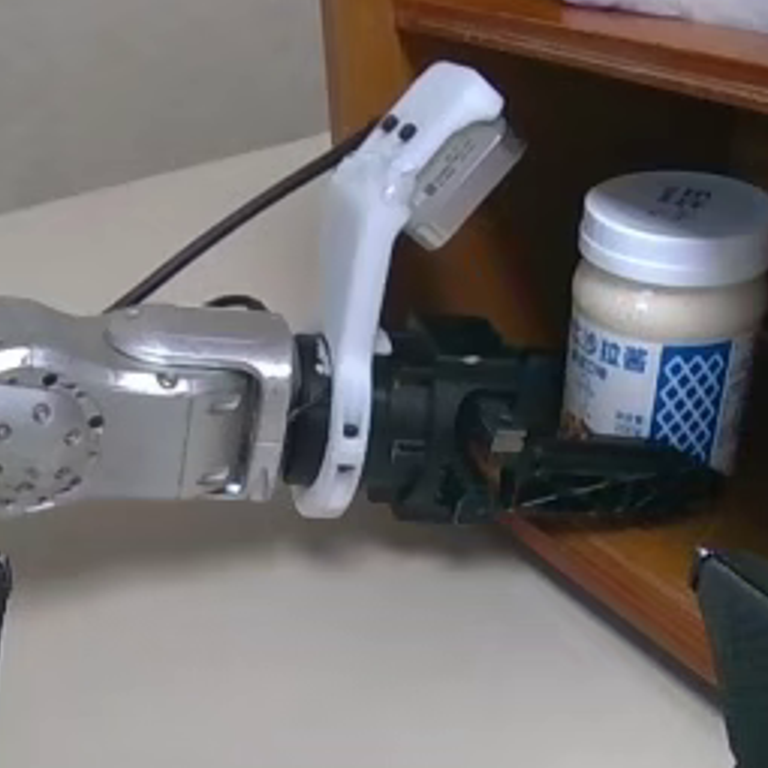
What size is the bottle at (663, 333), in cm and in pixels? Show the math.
Actual size ≈ 7.7 cm
Edges: (648, 436), (687, 173)
Size in pixels = √((687 − 648)² + (436 − 173)²) = 266 px
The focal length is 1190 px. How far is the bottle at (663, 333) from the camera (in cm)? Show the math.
Depth = focal length × actual size ÷ size in pixels = 1190 × 7.7 ÷ 266 = 34.4 cm
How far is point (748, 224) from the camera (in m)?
0.320
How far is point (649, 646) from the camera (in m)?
0.349
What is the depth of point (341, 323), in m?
0.328
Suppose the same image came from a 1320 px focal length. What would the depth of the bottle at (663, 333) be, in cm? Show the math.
Depth = focal length × actual size ÷ size in pixels = 1320 × 7.7 ÷ 266 = 38.2 cm
